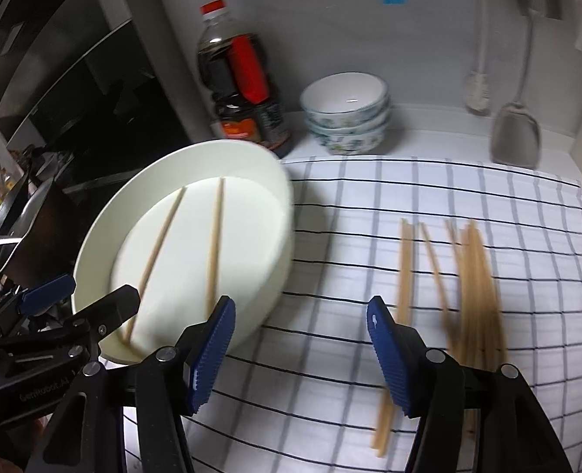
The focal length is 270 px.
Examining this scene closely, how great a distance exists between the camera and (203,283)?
0.887 ft

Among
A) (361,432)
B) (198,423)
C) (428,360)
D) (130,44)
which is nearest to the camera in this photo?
(428,360)

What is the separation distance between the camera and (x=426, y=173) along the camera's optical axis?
301 mm

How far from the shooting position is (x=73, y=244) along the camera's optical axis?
1.037 ft

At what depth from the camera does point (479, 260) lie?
23.0cm

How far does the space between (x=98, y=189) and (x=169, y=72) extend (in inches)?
15.30

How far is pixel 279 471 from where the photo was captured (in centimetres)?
16.3

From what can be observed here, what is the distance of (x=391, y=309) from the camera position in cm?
23.4

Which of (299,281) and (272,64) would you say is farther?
(272,64)

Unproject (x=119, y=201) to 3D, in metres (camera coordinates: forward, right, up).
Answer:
(0.330, -0.251, 0.052)

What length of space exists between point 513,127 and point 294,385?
0.414 m

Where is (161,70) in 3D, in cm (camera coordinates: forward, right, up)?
(32.4, -20.4, 25.9)

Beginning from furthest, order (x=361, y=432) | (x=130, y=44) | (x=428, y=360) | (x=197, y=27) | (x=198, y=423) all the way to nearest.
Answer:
(x=197, y=27) > (x=130, y=44) > (x=198, y=423) > (x=361, y=432) > (x=428, y=360)

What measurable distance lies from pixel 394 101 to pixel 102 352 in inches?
19.79

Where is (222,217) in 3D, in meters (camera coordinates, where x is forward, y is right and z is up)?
(0.321, -0.084, 0.024)

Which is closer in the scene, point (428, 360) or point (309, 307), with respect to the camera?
point (428, 360)

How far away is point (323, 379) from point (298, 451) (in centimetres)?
7.2

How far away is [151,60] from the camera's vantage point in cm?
29.8

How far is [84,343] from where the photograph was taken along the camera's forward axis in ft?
0.279

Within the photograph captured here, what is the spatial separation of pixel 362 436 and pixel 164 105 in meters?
0.504

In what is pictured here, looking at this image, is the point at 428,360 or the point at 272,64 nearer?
the point at 428,360

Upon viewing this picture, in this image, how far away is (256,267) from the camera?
269mm

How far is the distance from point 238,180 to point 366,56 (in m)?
0.267
